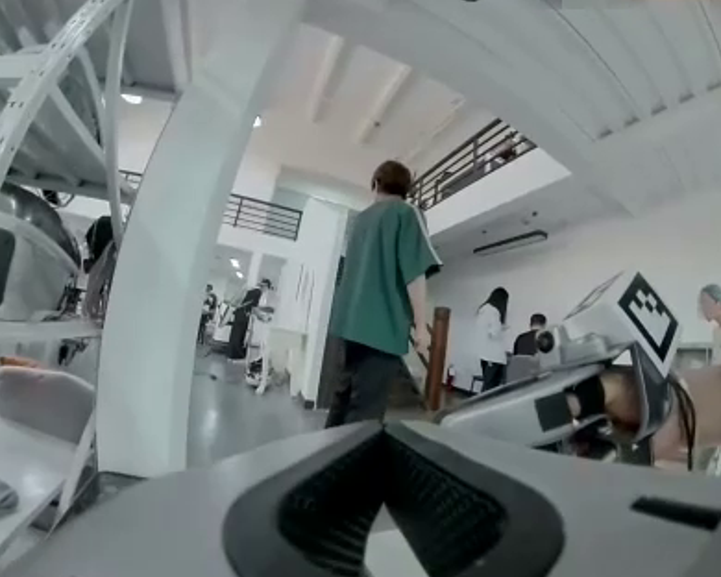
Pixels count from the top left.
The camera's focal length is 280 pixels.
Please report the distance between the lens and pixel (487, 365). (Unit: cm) 275.6 cm.
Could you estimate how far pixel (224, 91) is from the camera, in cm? 72.4 cm.
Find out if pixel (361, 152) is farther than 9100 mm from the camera No.
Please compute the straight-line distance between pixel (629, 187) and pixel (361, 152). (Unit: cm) 548.1 cm.
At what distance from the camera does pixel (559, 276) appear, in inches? 116.1 in.
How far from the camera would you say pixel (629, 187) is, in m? 1.888 m.
